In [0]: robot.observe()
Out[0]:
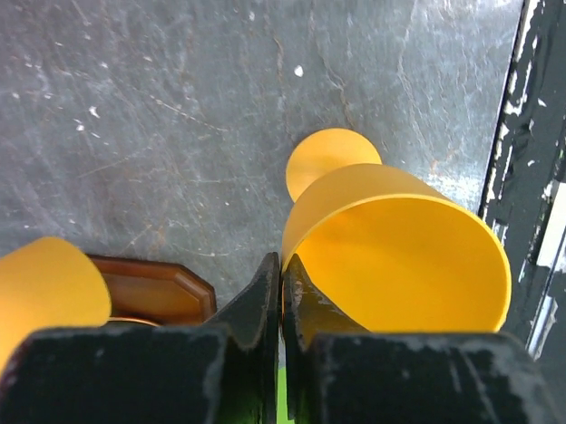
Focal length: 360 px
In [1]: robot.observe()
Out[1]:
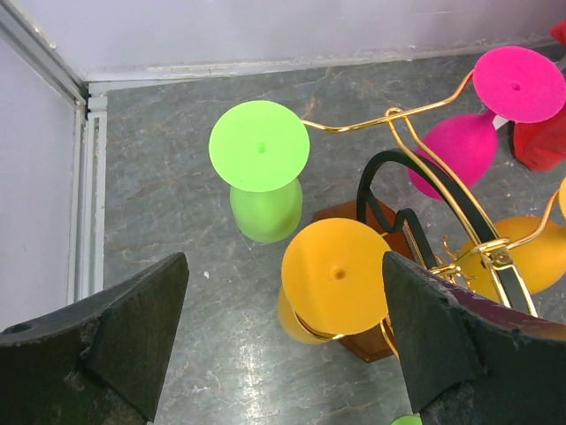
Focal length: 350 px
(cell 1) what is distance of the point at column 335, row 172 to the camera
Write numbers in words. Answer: fifty-four centimetres
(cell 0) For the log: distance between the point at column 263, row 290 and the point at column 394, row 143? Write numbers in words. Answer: twenty-two centimetres
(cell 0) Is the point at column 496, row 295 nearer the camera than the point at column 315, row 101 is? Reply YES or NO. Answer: YES
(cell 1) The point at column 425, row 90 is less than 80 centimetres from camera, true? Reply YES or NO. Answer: YES
